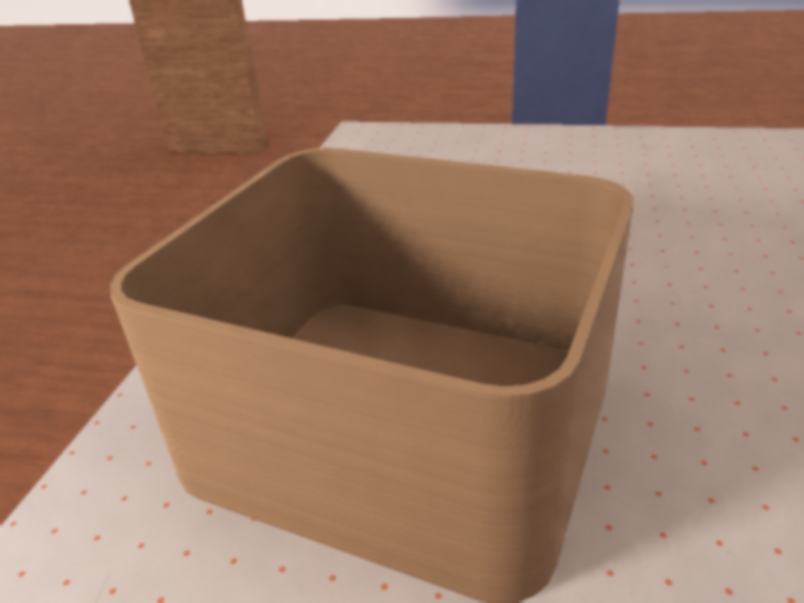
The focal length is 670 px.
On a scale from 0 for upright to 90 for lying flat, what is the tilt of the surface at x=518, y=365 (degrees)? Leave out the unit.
90
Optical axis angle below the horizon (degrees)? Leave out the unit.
34
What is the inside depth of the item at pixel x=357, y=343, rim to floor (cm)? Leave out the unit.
10.0
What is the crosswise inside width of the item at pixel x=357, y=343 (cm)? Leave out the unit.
15.0
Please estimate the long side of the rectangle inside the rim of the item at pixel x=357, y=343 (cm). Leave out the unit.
17.1
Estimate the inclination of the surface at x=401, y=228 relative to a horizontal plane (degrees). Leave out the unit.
90
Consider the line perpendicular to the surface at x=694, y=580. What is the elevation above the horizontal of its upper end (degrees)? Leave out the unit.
90
